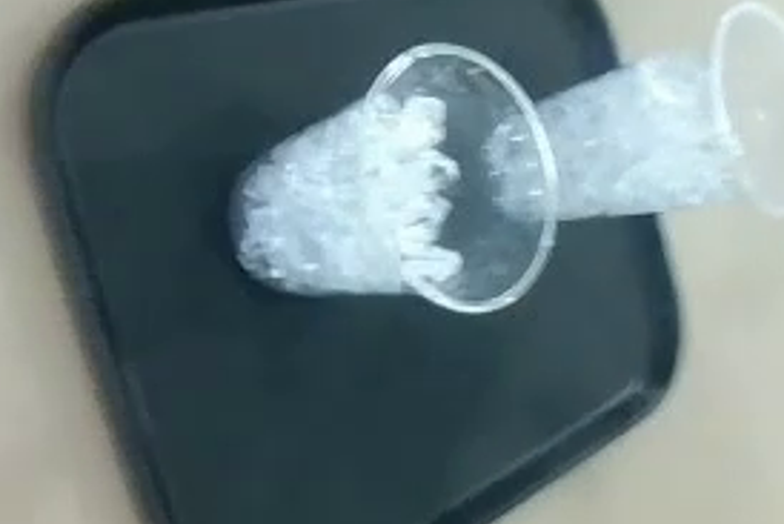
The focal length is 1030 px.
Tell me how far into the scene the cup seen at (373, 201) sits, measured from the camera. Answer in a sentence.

That's 33 cm.

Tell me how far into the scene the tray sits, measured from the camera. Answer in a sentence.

That's 42 cm.

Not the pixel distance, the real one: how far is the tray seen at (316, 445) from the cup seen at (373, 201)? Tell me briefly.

Straight line: 13 cm.

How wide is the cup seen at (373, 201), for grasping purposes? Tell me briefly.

Maybe 11 cm.

